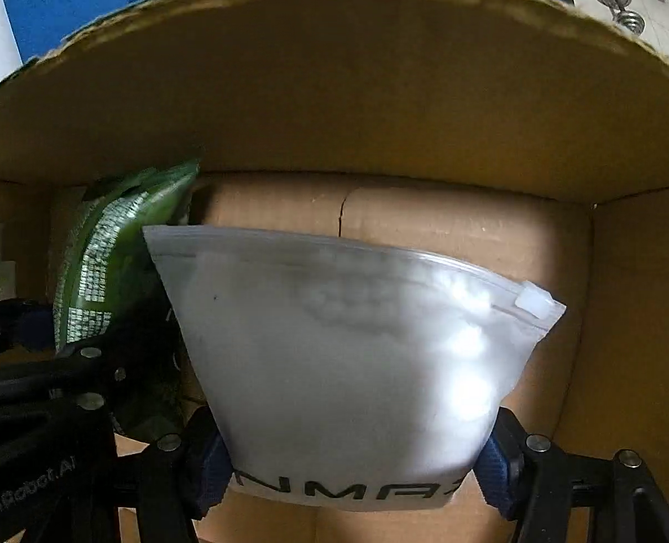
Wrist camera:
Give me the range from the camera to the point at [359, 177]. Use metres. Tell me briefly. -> 0.154 meters, roughly.
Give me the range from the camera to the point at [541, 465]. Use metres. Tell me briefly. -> 0.059 meters, roughly.
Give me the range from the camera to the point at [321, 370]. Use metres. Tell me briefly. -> 0.074 meters, roughly.
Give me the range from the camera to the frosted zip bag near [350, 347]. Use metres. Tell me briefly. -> 0.073 meters, roughly.
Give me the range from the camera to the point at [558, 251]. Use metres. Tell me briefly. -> 0.144 meters, roughly.
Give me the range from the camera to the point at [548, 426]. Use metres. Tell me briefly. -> 0.146 meters, roughly.
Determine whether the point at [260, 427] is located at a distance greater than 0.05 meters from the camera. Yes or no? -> yes
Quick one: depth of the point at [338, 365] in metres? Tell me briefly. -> Around 0.074 meters.
